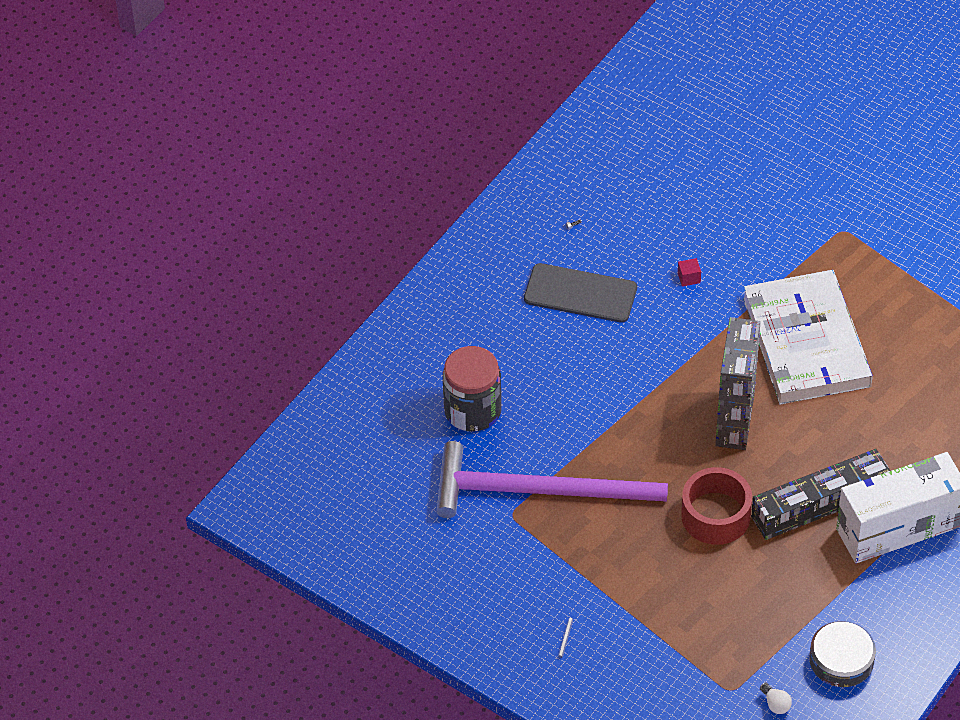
The range from the camera to the box at (812,494) is four hundred seventeen centimetres.
Along the camera's viewing axis, the jar at (472,388) is four hundred twenty-three centimetres out.
Pixel (581,17) lies at a distance from the jar at (472,388) of about one hundred ninety-five centimetres.
The Euclidean distance from the hammer at (531,484) to the box at (812,494) measures thirty-eight centimetres.
The range from the camera to pixel (728,443) is four hundred twenty-eight centimetres.
